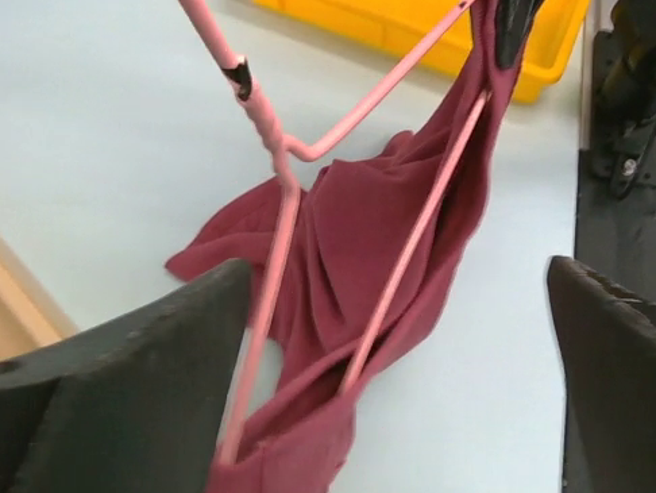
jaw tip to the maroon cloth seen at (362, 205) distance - 25.8 cm.
